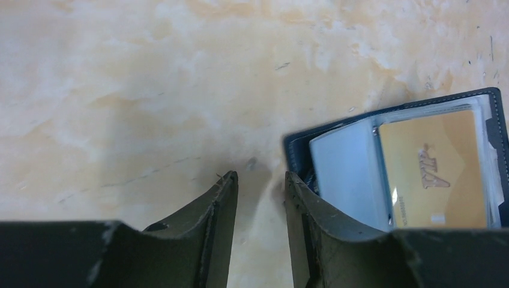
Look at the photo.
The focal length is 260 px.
A crop window starts centred on the image; to move it farther from the wallet, should it slide left or right?
[a] right [b] left
b
Which way should the wrist camera pan, right or left, to push the wallet out of the image soonest?
[a] right [b] left
b
Which side should I shove the gold card at (x=428, y=143) from, right or left, so it slides out of the frame across the closer side edge?
[a] right [b] left
b
